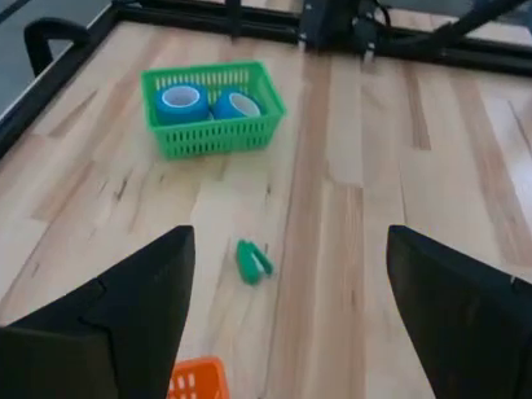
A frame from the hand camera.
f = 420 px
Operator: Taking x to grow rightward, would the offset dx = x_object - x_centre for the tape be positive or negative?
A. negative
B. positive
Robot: A
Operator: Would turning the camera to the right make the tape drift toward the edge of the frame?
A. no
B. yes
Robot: B
